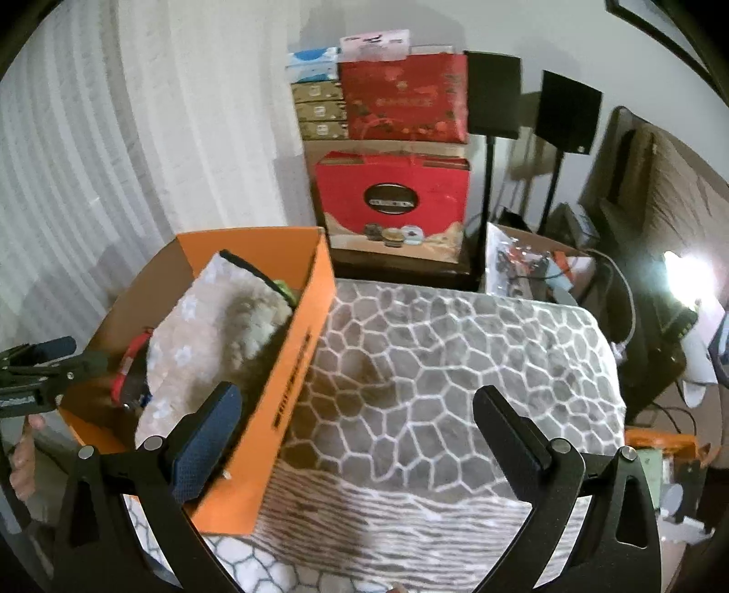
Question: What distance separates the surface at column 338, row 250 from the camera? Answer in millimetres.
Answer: roughly 723 mm

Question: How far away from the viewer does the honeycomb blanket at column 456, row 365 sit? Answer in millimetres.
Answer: roughly 269 mm

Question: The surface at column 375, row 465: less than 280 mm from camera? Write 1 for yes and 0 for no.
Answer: 1

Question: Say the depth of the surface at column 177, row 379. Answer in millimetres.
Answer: roughly 199 mm

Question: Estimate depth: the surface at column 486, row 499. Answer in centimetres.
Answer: roughly 17.3 cm

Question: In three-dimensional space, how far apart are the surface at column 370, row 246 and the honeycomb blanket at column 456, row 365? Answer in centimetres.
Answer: roughly 47.0 cm

